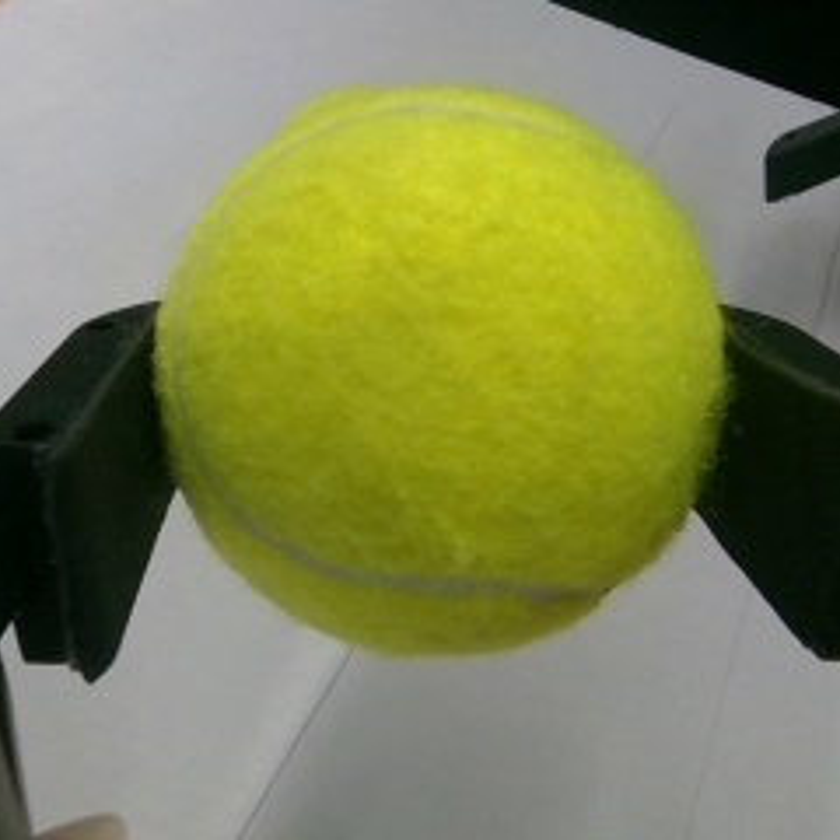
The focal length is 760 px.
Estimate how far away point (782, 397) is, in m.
0.09
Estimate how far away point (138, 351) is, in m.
0.09
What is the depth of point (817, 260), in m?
0.33
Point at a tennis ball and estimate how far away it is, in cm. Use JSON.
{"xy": [442, 323], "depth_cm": 7.4}
